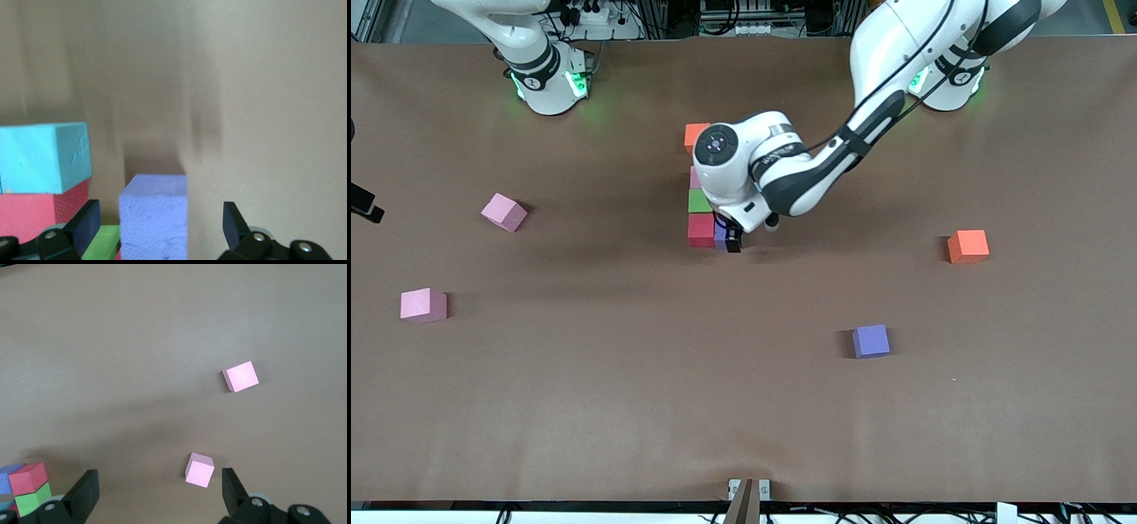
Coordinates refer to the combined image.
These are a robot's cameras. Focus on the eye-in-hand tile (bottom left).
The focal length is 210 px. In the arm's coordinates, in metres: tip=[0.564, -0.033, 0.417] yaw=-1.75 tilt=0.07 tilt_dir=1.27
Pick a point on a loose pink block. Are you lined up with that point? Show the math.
Loose pink block: pixel (200, 470)
Spot straight below the gripper: (179, 399)
Error right in the picture ~ 0.055 m
Error up in the picture ~ -0.176 m
Picture right, in the arm's axes = (cos(yaw), sin(yaw)) = (cos(-1.75), sin(-1.75)) = (-0.178, -0.984)
Picture up, in the arm's axes = (-sin(yaw), cos(yaw)) = (0.984, -0.178)
Move = error right * picture right + error up * picture up = 0.055 * (-0.178, -0.984) + (-0.176) * (0.984, -0.178) = (-0.183, -0.023) m
Target = tip + move = (0.564, -0.033) + (-0.183, -0.023) = (0.381, -0.056) m
Distance to move = sqrt((-0.183)**2 + (-0.023)**2) = 0.184 m
Lined up (within 0.02 m)? 0.184 >= 0.02, so no
